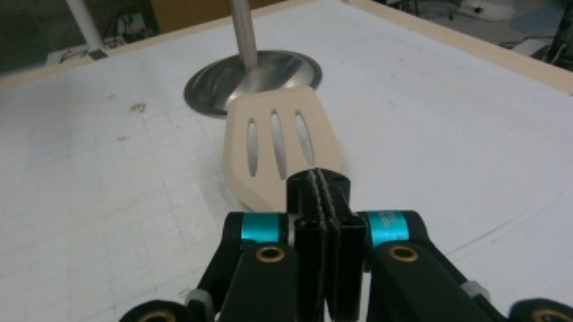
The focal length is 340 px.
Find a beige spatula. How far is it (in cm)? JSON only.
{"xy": [278, 112], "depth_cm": 23.9}
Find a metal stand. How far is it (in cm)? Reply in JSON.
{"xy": [253, 73], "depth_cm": 35.8}
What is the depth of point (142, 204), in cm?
24.6
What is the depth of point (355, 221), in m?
0.076
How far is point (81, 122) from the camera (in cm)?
35.1
